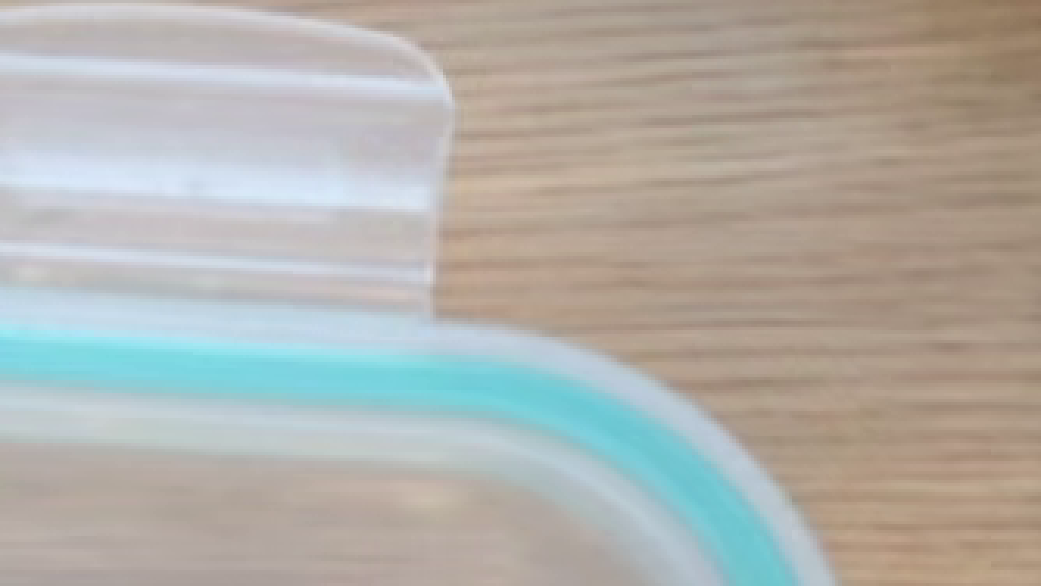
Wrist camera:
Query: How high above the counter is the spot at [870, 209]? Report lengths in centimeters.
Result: It's 0.0 cm up.
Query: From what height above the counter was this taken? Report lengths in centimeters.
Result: It's 21.8 cm up.
